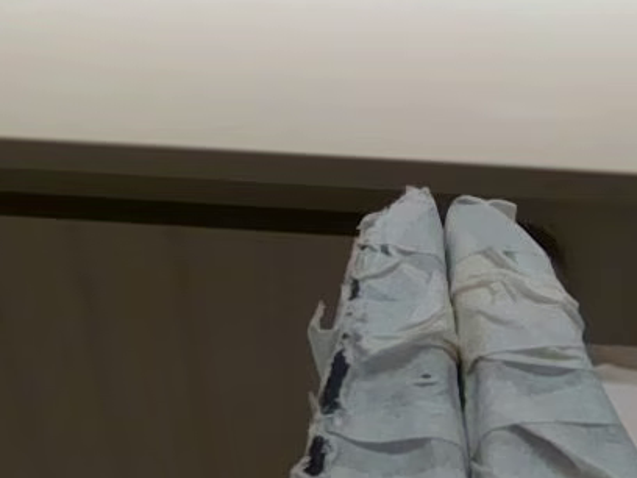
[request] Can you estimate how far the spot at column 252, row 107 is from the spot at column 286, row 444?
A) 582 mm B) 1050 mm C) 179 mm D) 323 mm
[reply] C) 179 mm
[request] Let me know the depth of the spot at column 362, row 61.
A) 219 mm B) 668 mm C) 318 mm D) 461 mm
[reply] D) 461 mm
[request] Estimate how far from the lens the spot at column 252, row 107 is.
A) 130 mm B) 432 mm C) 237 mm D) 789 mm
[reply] B) 432 mm
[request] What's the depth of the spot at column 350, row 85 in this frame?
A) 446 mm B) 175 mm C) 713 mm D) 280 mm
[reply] A) 446 mm
